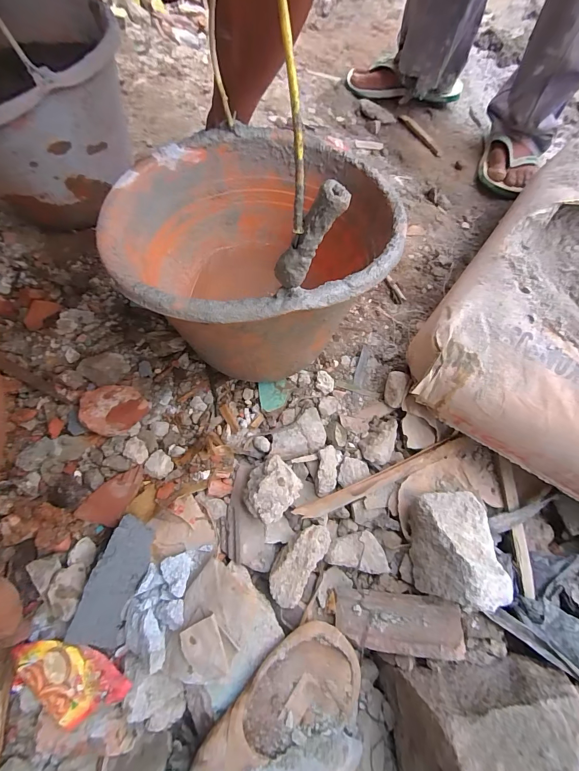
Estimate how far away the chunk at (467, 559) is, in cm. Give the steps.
Edge pixels: (463, 491), (464, 608)
Actual span ≈ 13.2 cm
Span in pixels = sqrt((464 - 463)^2 + (608 - 491)^2) = 117 px
Focal length ≈ 350 px
Distance from the camera = focal length * actual span / span in pixels = 350 * 13.2 / 117 = 39.5 cm
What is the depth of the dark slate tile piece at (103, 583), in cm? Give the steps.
Edge pixels: (141, 521), (89, 645)
Actual span ≈ 14.3 cm
Span in pixels = sqrt((141 - 89)^2 + (645 - 521)^2) = 134 px
Distance from the camera = focal length * actual span / span in pixels = 350 * 14.3 / 134 = 37.4 cm
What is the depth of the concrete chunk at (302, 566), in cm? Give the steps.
Edge pixels: (322, 525), (277, 604)
Actual span ≈ 10.9 cm
Span in pixels = sqrt((322 - 277)^2 + (604 - 525)^2) = 91 px
Distance from the camera = focal length * actual span / span in pixels = 350 * 10.9 / 91 = 41.9 cm
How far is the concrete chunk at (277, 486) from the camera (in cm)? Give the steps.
Edge pixels: (291, 468), (249, 512)
Actual span ≈ 7.3 cm
Span in pixels = sqrt((291 - 249)^2 + (512 - 468)^2) = 61 px
Distance from the camera = focal length * actual span / span in pixels = 350 * 7.3 / 61 = 41.9 cm
